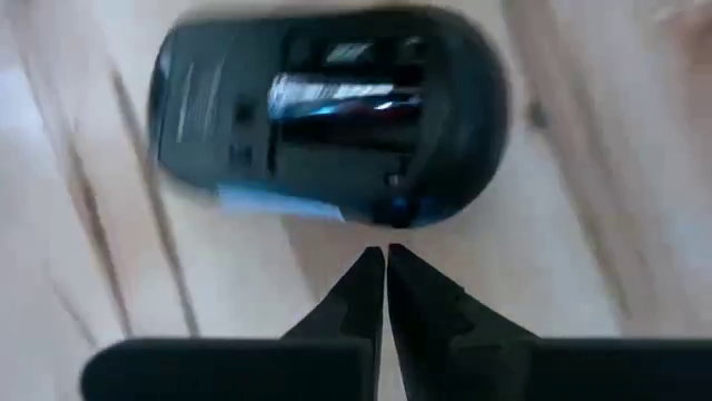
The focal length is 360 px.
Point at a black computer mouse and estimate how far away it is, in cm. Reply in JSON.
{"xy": [327, 113], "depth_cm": 9.2}
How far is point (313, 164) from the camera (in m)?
0.094
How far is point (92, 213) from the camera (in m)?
0.148
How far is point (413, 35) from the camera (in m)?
0.088
